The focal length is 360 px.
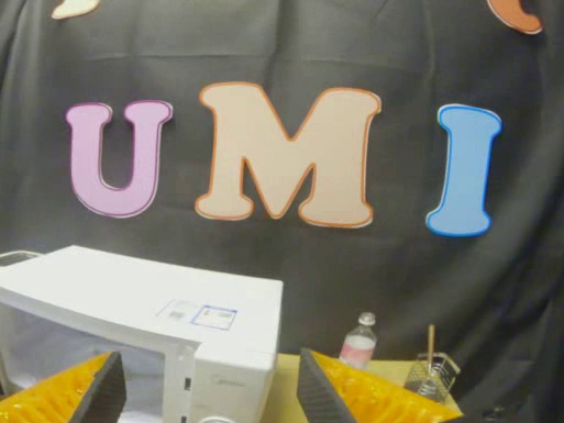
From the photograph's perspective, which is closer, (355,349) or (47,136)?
(355,349)

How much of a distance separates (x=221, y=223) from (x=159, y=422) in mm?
441

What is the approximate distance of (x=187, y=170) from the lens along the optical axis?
2.261ft

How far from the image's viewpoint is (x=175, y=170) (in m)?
0.691

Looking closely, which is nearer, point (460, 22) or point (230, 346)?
point (230, 346)

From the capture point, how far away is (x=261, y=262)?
705 millimetres

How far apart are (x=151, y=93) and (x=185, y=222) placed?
0.325m

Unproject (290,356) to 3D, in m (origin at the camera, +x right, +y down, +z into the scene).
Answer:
(0.032, 0.362, 0.718)

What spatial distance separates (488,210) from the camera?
657mm

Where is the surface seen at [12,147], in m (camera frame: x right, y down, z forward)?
(-0.697, -0.196, 0.708)

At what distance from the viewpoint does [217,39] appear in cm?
65.1

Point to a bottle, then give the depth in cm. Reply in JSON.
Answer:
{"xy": [356, 343], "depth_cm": 58.8}

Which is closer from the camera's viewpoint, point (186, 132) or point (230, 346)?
point (230, 346)

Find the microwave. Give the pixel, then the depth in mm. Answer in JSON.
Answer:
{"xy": [145, 345], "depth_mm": 348}

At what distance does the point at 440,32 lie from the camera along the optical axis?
606 mm

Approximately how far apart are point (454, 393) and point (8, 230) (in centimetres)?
131.7

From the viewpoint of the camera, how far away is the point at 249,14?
2.098ft

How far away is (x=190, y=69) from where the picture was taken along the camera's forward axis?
0.663 m

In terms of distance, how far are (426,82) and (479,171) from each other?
0.229 m
